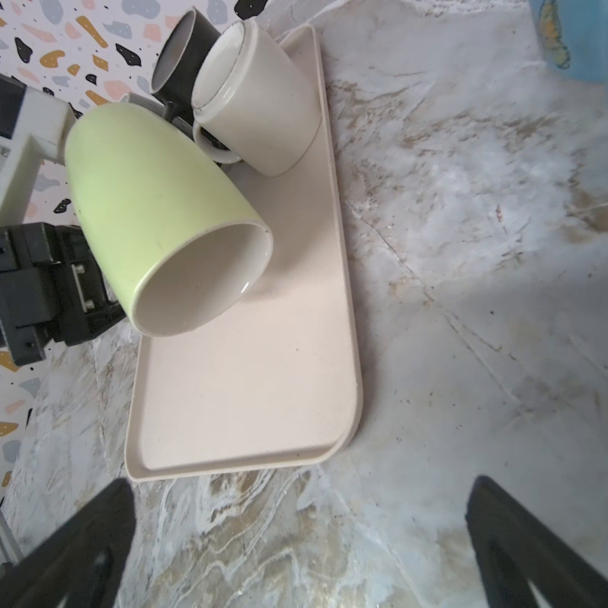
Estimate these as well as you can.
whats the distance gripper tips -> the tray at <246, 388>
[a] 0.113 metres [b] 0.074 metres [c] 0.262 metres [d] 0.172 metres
[d] 0.172 metres
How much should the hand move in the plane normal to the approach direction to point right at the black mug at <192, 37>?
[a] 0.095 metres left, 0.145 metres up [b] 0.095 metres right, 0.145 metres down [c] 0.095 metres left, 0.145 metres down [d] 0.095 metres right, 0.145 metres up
[a] 0.095 metres left, 0.145 metres up
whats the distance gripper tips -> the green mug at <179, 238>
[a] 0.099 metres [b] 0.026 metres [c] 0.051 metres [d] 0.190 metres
[a] 0.099 metres
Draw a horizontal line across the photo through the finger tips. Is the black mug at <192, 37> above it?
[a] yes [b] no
[a] yes
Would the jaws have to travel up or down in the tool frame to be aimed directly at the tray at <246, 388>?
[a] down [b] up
[a] down
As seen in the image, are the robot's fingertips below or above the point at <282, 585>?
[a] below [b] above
[b] above
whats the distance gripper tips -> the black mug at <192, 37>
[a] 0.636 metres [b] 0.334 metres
[b] 0.334 metres
